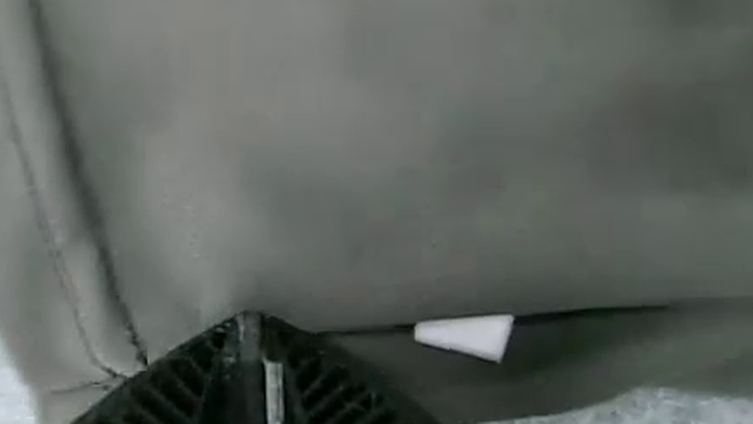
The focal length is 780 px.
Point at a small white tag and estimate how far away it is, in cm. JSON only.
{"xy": [481, 339], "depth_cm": 12.4}
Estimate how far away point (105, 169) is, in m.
0.122
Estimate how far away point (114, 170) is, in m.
0.122
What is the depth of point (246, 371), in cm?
11.7
